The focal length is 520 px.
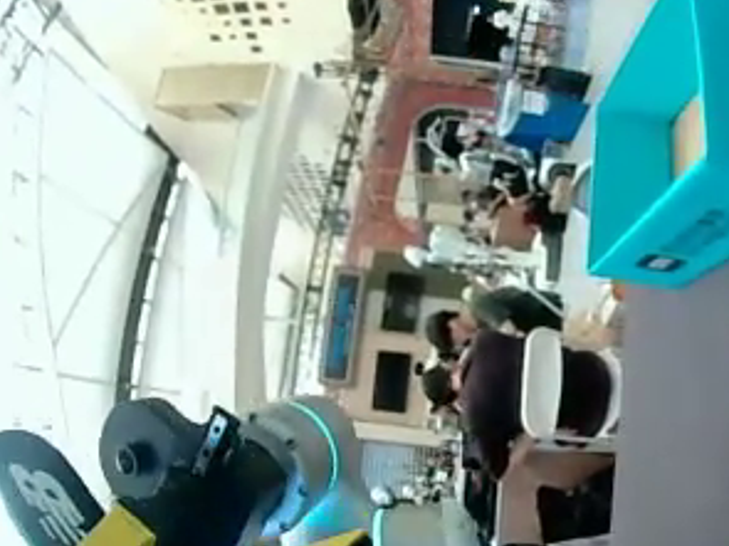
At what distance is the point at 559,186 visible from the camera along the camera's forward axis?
14.868ft

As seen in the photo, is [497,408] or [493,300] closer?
[497,408]

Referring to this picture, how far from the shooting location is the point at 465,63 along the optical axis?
23.629 ft

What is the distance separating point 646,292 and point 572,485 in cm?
176.1

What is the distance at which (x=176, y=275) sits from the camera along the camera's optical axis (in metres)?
8.417

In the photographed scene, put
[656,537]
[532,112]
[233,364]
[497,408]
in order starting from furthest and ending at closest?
[233,364]
[532,112]
[497,408]
[656,537]

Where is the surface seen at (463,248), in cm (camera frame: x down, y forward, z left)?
(-26.7, 556.3, -106.0)

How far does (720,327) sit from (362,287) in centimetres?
698.8

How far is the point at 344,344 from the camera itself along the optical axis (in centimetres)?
752.8

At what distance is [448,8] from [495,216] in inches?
139.62

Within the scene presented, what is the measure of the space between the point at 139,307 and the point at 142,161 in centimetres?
238.5

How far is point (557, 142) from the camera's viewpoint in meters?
4.547

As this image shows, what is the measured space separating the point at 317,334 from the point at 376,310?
101.9 centimetres

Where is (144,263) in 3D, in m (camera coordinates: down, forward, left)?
(-0.294, 8.449, 3.865)

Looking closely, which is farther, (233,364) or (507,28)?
(233,364)

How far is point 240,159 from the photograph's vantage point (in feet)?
26.097

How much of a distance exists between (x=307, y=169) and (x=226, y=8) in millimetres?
3034

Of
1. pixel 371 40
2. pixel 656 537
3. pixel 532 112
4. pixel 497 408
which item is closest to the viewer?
pixel 656 537

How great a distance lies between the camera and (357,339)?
24.373 feet

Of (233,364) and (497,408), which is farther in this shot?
(233,364)

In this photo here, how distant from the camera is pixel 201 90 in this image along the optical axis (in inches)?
319.88

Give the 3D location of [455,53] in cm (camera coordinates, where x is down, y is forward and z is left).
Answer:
(-328.0, 722.8, -111.3)

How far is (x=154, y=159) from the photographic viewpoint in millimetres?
8657
